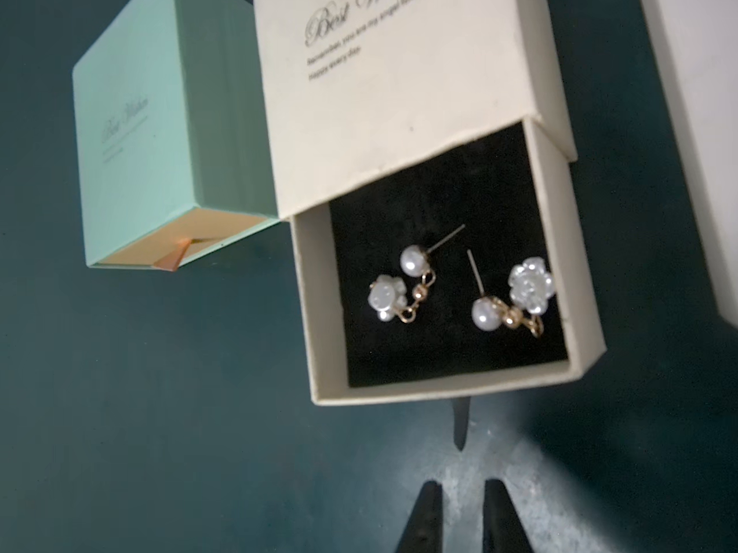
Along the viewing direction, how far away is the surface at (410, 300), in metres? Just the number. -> 0.11
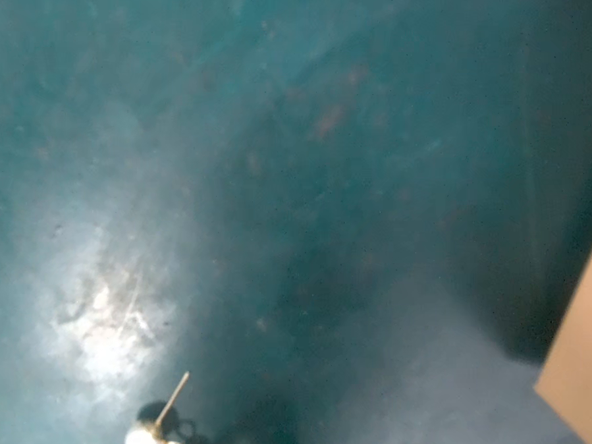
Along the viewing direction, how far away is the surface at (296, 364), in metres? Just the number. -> 0.09
